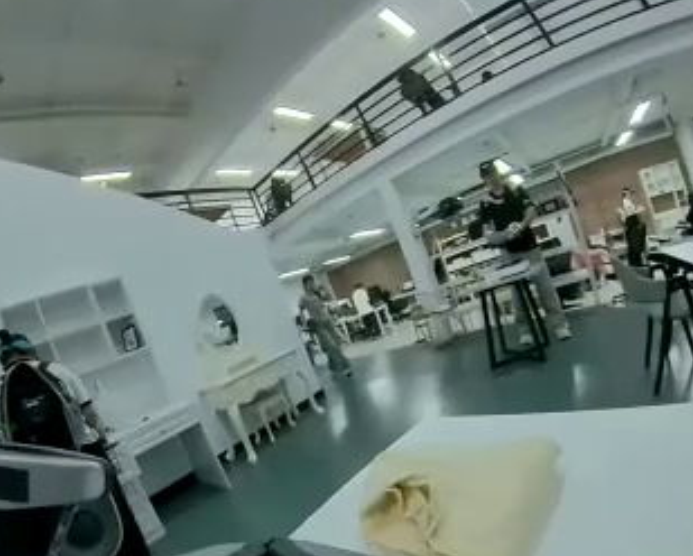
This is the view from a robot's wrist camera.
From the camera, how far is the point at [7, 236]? ~1.84 m
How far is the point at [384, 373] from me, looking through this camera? ~4.22 m
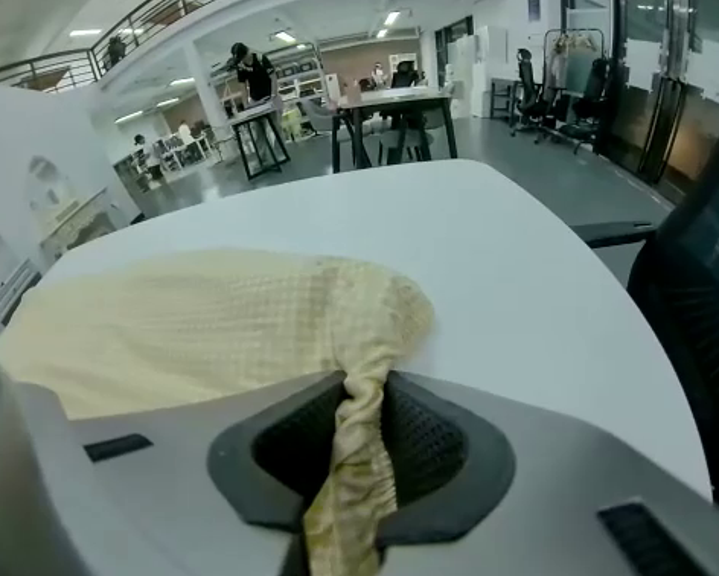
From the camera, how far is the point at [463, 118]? ~3.38 m
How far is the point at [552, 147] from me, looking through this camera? ~2.09 m
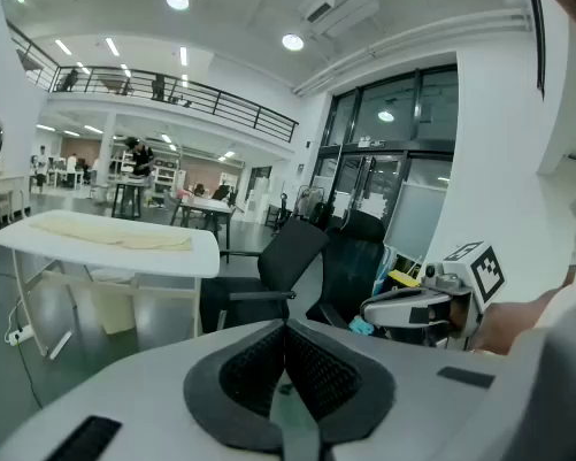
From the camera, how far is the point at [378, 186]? ~3.22 m
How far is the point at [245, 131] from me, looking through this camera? ~4.64 m
